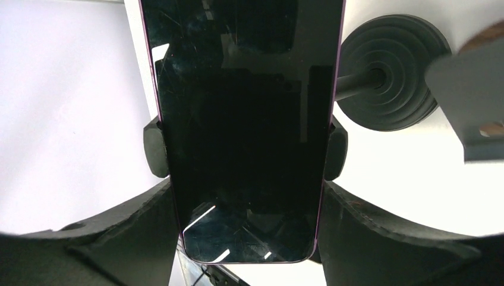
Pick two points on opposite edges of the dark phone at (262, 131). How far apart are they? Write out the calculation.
True size ≈ 6.7 cm
Opposite edges: (162, 131), (330, 131)
Size in the image = 330 − 162 = 168 px
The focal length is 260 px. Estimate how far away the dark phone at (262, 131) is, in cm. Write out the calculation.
Depth = focal length × true size / size in the image = 260 × 6.7 / 168 = 10.4 cm
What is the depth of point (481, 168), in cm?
22.8
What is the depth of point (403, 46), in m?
0.232
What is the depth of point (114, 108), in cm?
68.7
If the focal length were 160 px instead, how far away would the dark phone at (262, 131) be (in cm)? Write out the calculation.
Depth = focal length × true size / size in the image = 160 × 6.7 / 168 = 6.4 cm
